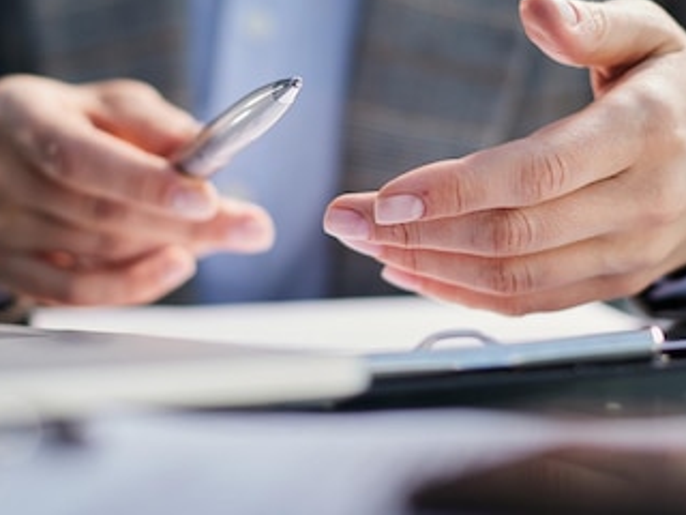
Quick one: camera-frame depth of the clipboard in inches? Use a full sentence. The distance between the lens and the clipboard is 24.6 inches.
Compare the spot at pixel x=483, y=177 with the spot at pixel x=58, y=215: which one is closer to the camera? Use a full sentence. Of the two, the spot at pixel x=483, y=177 and the spot at pixel x=58, y=215, the one nearest the camera is the spot at pixel x=483, y=177.
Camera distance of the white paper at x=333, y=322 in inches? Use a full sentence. The depth of the white paper at x=333, y=322 is 33.5 inches.
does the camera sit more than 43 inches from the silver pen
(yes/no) no
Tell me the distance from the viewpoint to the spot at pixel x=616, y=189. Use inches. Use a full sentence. The distance from the camera to the spot at pixel x=616, y=189 is 28.4 inches.
